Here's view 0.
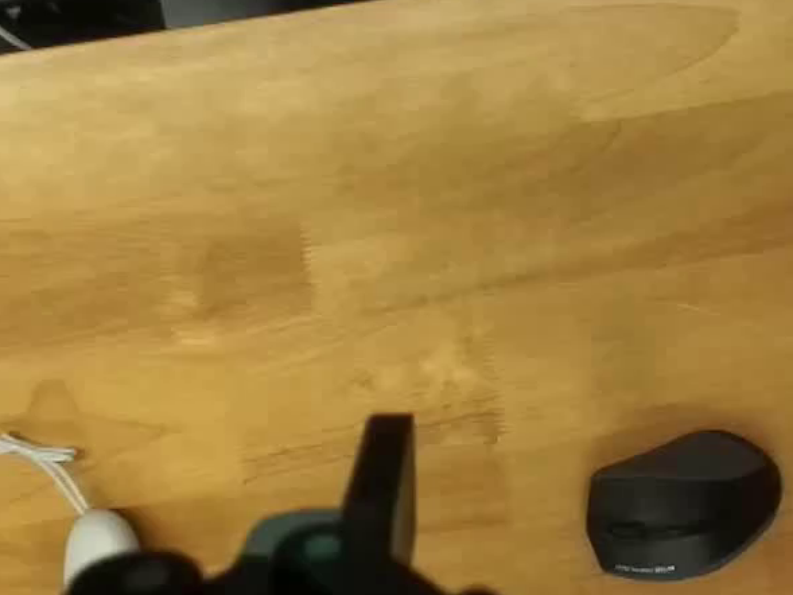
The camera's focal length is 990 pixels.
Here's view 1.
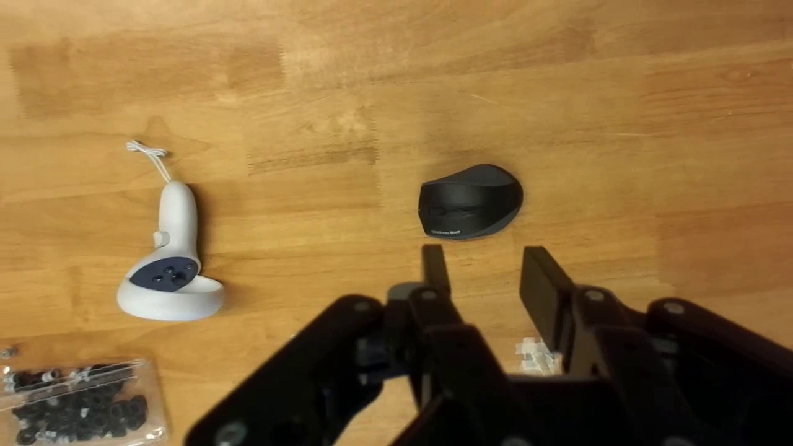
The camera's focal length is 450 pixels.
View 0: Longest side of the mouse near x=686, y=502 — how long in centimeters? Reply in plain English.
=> The true length of the mouse near x=686, y=502, not its pixel size, is 10.3 cm.
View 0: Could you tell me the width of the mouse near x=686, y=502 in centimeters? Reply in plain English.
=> A gripper closing on the mouse near x=686, y=502 needs an opening of about 6.8 cm.
